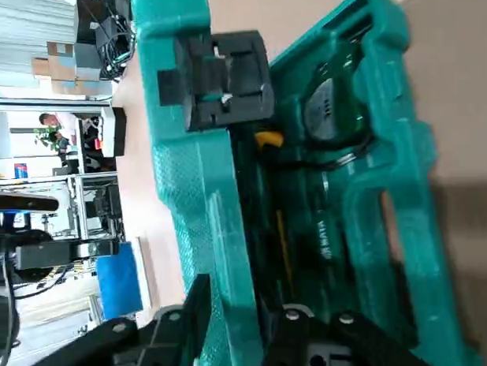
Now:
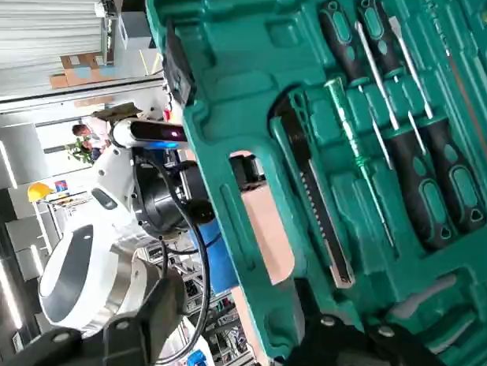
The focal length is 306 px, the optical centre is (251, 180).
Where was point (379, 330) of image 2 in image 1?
on the gripper
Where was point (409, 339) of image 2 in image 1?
on the gripper
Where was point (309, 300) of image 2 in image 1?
on the gripper
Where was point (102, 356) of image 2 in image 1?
on the gripper
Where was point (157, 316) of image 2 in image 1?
on the gripper
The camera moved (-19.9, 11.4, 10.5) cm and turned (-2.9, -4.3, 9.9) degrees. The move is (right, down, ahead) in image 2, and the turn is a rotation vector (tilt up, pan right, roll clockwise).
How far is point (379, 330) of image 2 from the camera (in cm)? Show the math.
In image 1: it moves with the camera, so can't triangulate
Depth by eye: about 9.8 cm
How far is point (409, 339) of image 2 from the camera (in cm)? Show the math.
In image 1: it moves with the camera, so can't triangulate
Depth by eye: about 9.3 cm
